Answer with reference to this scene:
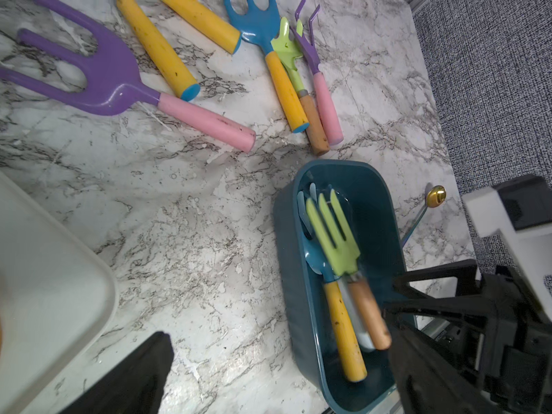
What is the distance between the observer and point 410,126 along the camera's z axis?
0.505 meters

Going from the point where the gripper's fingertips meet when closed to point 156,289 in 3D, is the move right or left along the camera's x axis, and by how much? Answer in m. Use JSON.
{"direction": "left", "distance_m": 0.107}

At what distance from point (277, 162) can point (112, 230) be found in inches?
7.50

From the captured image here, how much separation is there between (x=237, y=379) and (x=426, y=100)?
2.205ft

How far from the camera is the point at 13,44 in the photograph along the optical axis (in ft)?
0.617

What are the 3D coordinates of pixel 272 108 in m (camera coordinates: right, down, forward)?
(-0.005, -0.125, 0.314)

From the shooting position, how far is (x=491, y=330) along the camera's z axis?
15.2 centimetres

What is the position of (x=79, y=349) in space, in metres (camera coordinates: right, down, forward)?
(-0.146, 0.099, 0.171)

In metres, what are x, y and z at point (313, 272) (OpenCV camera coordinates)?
(0.048, 0.078, 0.294)

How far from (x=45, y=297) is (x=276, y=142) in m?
0.260

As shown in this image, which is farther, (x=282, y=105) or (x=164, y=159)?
(x=282, y=105)

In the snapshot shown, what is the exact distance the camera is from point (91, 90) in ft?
0.654

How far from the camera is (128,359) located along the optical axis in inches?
2.88

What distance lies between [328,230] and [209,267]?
143 millimetres

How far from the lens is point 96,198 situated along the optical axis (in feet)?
0.643

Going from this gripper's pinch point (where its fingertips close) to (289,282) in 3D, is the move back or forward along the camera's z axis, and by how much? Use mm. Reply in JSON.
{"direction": "forward", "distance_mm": 152}

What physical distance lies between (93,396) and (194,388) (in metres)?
0.183

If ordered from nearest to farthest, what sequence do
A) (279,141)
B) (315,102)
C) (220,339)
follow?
1. (220,339)
2. (279,141)
3. (315,102)

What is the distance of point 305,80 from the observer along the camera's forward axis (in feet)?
1.173

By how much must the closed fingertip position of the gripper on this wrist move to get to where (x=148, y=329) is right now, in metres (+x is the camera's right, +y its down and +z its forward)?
(-0.110, 0.046, 0.103)

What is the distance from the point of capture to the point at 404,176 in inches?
17.88

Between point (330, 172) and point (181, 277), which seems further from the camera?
point (330, 172)

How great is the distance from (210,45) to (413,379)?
33.8 centimetres

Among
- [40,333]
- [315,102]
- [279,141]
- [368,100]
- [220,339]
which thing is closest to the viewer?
[40,333]

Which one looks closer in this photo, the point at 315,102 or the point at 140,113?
the point at 140,113

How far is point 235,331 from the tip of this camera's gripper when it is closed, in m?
0.160

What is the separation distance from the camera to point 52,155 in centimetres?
18.7
